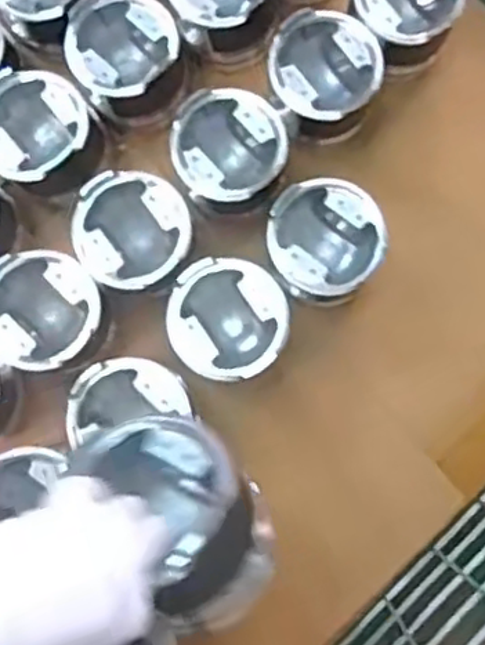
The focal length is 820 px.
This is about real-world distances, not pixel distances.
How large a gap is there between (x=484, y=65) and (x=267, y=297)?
1.139 feet

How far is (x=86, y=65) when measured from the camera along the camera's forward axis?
705 mm

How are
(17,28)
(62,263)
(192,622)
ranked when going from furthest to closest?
1. (17,28)
2. (62,263)
3. (192,622)

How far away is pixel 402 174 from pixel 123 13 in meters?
0.31

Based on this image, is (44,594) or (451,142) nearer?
(44,594)

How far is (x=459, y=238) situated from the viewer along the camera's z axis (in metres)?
0.80

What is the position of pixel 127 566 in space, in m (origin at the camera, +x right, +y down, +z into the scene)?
(-0.057, 0.120, 0.420)

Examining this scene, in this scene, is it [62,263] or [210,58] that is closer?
[62,263]

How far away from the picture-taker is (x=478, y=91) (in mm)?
801

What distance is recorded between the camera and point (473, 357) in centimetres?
77.6

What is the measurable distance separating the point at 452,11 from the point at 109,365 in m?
0.43

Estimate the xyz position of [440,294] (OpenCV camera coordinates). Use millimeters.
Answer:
(191, -27, 788)

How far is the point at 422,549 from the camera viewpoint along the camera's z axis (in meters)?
0.75

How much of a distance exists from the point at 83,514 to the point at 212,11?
1.557ft

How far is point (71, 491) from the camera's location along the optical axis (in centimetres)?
44.3

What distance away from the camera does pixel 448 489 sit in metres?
0.75

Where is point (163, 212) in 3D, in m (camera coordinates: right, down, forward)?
(-0.066, -0.094, 0.687)

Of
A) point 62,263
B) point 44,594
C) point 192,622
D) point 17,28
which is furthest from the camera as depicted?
point 17,28

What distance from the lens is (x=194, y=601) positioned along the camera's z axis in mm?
467

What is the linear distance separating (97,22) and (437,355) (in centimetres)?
44.1

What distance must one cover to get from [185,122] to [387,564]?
434 millimetres

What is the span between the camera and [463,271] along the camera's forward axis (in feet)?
2.60

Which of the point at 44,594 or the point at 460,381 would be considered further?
the point at 460,381
